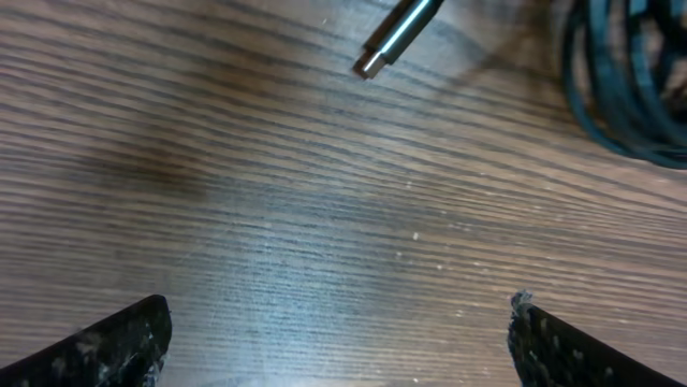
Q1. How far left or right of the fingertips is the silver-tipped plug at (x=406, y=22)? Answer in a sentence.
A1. I need to move sideways to line up with the silver-tipped plug at (x=406, y=22), and the move is 0.8 in to the right.

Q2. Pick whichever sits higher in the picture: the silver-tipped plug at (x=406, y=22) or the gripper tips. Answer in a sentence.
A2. The silver-tipped plug at (x=406, y=22) is higher in the picture.

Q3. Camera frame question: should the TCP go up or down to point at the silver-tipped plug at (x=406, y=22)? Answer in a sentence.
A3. In the wrist camera frame, the gripper points at the silver-tipped plug at (x=406, y=22) by going up.

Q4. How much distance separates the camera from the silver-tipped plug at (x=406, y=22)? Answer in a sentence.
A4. From where the picture was taken, the silver-tipped plug at (x=406, y=22) is about 4.2 in away.

